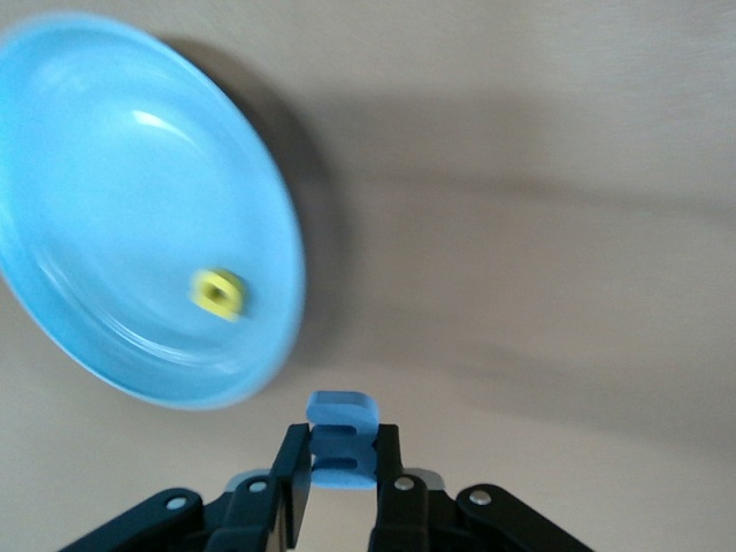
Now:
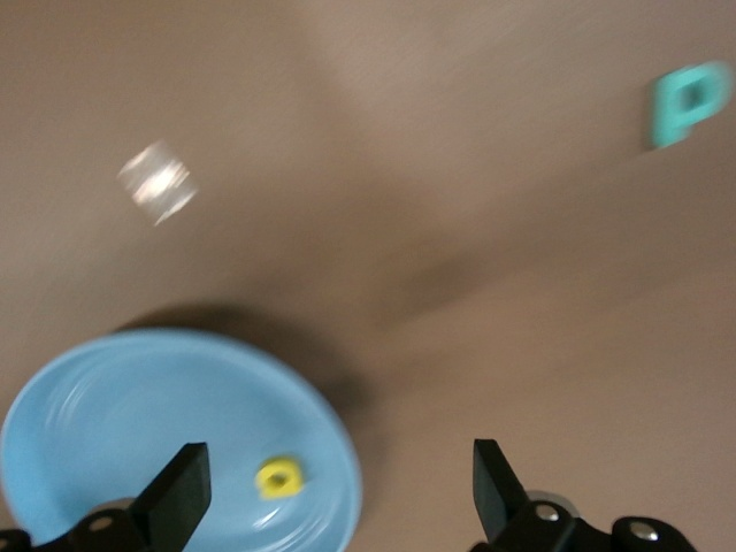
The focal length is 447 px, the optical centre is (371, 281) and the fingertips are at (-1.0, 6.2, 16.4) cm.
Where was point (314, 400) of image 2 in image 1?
[293, 243]
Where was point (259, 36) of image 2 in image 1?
out of view
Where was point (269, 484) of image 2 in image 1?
[205, 291]
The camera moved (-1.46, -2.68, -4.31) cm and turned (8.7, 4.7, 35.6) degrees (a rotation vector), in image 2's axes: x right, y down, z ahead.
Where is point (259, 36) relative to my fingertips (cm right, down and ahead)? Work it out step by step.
Same point in image 1: out of view, so can't triangulate
Estimated depth ≈ 19.6 cm
Right of the camera = (x − centre x) × depth ÷ focal length = (259 − 371) × 19.6 ÷ 447 = -4.9 cm
Down from the camera = (y − centre y) × depth ÷ focal length = (36 − 281) × 19.6 ÷ 447 = -10.7 cm
Offset = (right, down, depth) − fingertips = (-4.9, -10.7, 19.6) − (-1.0, 6.2, 16.4) = (-3.9, -16.9, 3.2) cm
Between the fingers? no
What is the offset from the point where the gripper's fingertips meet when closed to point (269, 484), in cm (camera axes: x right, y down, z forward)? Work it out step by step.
Same point in image 1: (205, 291)
Lens distortion: small
Corrected for the turn = (205, 291) rotated by (-8.7, -4.7, -35.6) degrees = (219, 470)
Shift in x = 219 − 269 = -50 px
Pixels from centre = 219 − 371 = -152 px
Depth = (focal length × move right − pixels from centre × move ahead) ÷ shift = (447 × (-1.46) − (-152) × (-4.31)) ÷ (-50) = (-652.62 − 655.12) ÷ (-50) = -1307.74 ÷ (-50) = 26.2 cm
Right of the camera = (x − centre x) × depth ÷ focal length = (269 − 371) × 26.2 ÷ 447 = -6.0 cm
Down from the camera = (y − centre y) × depth ÷ focal length = (484 − 281) × 26.2 ÷ 447 = 11.9 cm
Offset = (right, down, depth) − fingertips = (-6.0, 11.9, 26.2) − (-1.0, 6.2, 16.4) = (-5.0, 5.7, 9.8) cm
Between the fingers? no
